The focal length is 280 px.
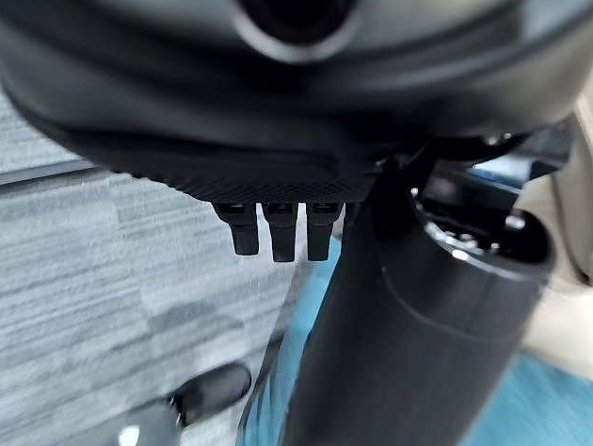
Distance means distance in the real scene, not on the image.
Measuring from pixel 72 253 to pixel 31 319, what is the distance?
124mm

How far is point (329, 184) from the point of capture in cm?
7.9

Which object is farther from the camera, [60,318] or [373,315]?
[60,318]

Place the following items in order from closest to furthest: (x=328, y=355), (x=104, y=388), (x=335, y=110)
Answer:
1. (x=335, y=110)
2. (x=328, y=355)
3. (x=104, y=388)

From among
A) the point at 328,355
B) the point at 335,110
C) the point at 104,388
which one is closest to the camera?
the point at 335,110

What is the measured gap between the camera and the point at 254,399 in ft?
1.789

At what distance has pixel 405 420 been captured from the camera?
65 millimetres

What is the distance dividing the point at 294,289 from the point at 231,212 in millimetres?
493

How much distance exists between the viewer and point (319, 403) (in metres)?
0.078

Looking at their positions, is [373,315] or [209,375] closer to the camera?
[373,315]

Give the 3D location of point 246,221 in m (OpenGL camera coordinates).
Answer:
(-0.027, 0.001, -0.154)

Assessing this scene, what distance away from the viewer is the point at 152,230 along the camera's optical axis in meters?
0.565

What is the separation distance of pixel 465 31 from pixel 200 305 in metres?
0.596

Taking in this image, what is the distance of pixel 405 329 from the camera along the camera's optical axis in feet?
0.191

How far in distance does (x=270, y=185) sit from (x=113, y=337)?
58.9cm

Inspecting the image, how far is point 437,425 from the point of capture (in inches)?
2.52

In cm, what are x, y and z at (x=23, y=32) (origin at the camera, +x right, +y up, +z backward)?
(-4.7, 3.3, -5.1)

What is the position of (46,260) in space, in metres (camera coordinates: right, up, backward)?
(-0.436, -0.067, -0.519)

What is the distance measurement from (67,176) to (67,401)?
38.8cm

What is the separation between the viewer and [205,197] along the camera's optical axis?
0.316ft

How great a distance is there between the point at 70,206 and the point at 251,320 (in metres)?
0.392

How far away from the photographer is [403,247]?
5.8cm

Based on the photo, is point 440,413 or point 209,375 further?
point 209,375
